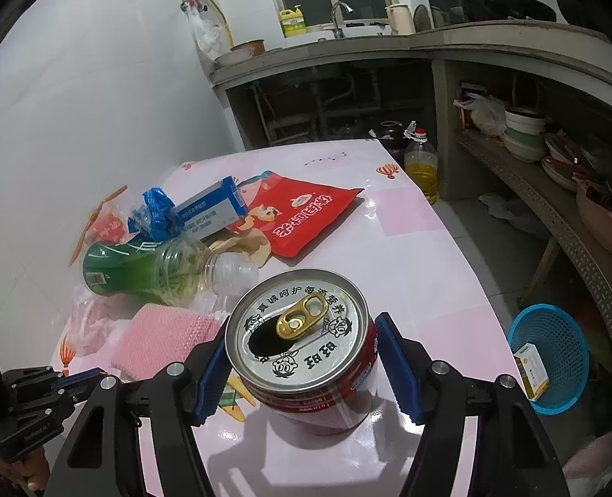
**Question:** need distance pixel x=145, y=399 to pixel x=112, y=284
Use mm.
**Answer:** 219 mm.

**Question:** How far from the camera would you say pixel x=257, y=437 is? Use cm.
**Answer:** 13.0 cm.

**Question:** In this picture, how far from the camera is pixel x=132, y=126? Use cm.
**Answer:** 50.6 cm.

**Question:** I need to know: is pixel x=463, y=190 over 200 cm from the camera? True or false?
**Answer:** False.

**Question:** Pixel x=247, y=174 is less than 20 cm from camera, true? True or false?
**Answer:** False.

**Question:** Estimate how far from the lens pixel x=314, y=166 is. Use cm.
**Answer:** 43.3 cm.

